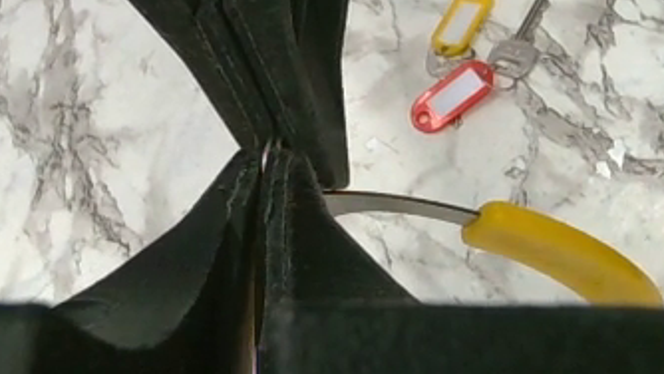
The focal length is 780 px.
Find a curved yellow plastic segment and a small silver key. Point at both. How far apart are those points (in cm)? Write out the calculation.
Curved yellow plastic segment: at (527, 237), depth ≈ 17.0 cm
Small silver key: at (515, 54), depth ≈ 40.8 cm
Difference in the image plane ≈ 7.7 cm
Depth difference = 40.8 - 17.0 = 23.8 cm
Straight-line distance = √(difference in the image plane² + depth difference²) = √(7.7² + 23.8²) = 25.0 cm
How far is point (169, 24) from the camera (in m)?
0.143
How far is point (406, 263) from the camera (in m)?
0.373
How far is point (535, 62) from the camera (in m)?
0.403
